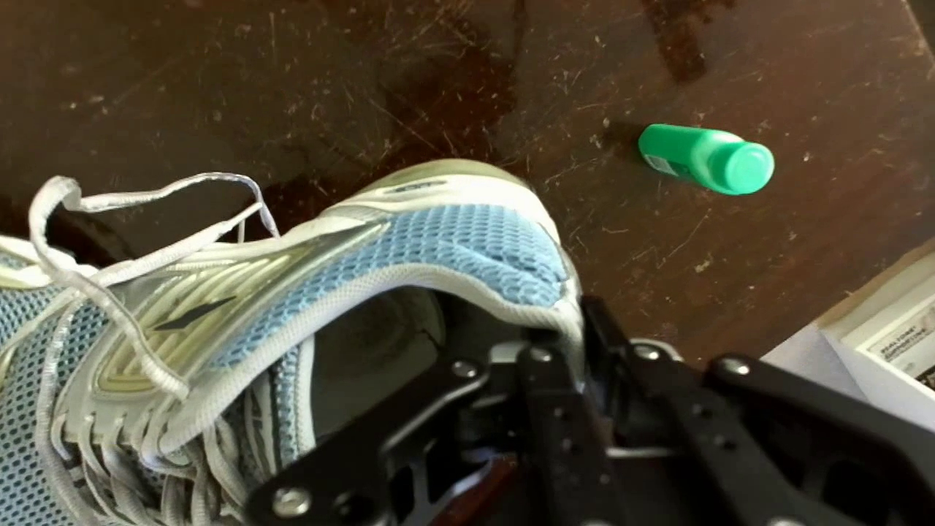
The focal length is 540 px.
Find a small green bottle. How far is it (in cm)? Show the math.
Location: (705, 156)
Endpoints: (696, 183), (715, 129)
Size in the image = √((715 − 696)² + (183 − 129)²) = 57 px
True size ≈ 2.8 cm
Distance = focal length × true size ÷ size in the image = 540 × 2.8 ÷ 57 = 26.5 cm
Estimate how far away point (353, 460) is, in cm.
9.0
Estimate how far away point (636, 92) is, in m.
0.316
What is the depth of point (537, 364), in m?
0.122
